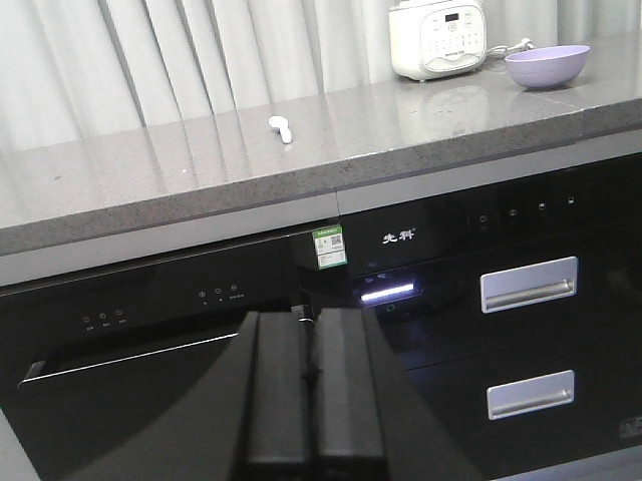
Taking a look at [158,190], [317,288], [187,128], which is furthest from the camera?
[187,128]

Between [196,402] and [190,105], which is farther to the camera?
[190,105]

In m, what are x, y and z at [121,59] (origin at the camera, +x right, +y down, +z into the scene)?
(-0.477, -0.410, 1.263)

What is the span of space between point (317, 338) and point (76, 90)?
134.5 centimetres

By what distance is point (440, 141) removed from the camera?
71.5 cm

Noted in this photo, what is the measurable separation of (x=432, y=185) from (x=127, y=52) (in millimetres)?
872

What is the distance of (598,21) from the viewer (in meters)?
1.33

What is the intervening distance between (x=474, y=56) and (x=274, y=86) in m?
0.50

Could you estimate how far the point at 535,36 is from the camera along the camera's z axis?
1305mm

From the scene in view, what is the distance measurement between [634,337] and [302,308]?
61.1 centimetres

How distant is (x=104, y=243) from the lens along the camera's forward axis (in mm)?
726

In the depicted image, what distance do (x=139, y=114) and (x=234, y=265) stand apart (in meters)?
0.73

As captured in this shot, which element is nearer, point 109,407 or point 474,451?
point 109,407

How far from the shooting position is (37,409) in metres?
0.77

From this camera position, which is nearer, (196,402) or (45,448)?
(196,402)

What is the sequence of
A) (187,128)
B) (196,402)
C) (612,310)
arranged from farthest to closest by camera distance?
(187,128), (612,310), (196,402)

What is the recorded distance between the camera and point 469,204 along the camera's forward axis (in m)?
0.78

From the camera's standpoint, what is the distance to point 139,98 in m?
1.27

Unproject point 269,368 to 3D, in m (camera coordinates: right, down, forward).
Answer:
(-0.008, 0.028, 0.093)

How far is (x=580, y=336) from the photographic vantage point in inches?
34.96

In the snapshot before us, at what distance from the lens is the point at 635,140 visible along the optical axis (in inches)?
29.94

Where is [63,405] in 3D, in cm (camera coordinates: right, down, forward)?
(-38.2, 28.7, 77.6)

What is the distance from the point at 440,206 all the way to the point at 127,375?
1.804ft
